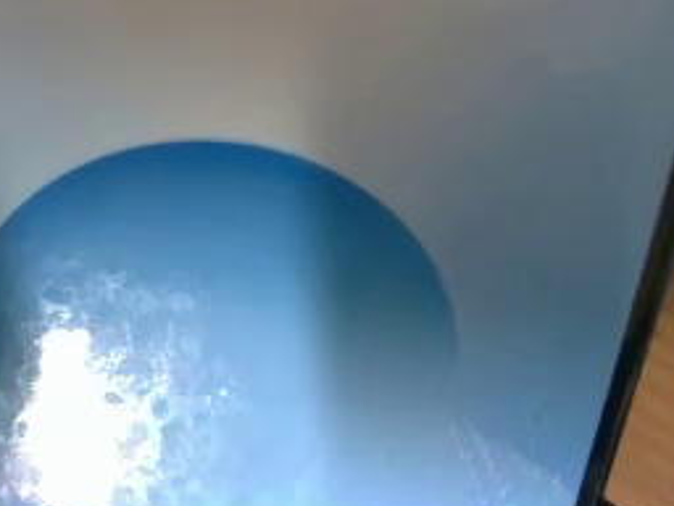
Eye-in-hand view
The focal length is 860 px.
<question>In this picture, how far from the camera is the point at (517, 428)? Use a full sentence.</question>
<answer>The point at (517, 428) sits 3.1 inches from the camera.</answer>
<question>Depth estimate for the point at (512, 417), please. Use a full sentence.</question>
<answer>From where the picture was taken, the point at (512, 417) is about 3.1 inches away.</answer>
<question>Is the separation between the point at (641, 275) and the camera under 5 inches? (yes/no)</question>
<answer>Yes</answer>
<question>Along the viewing direction, how far away is the point at (333, 198)? Use a full sentence.</question>
<answer>From the lens, the point at (333, 198) is about 2.7 inches away.</answer>
<question>The point at (53, 473) from the point at (517, 428), distance? Use a full sentence.</question>
<answer>The distance separating the point at (53, 473) and the point at (517, 428) is roughly 1.7 inches.</answer>
<question>Range to the point at (596, 349)? Use a full sentence.</question>
<answer>The camera sees the point at (596, 349) at a depth of 3.0 inches.</answer>
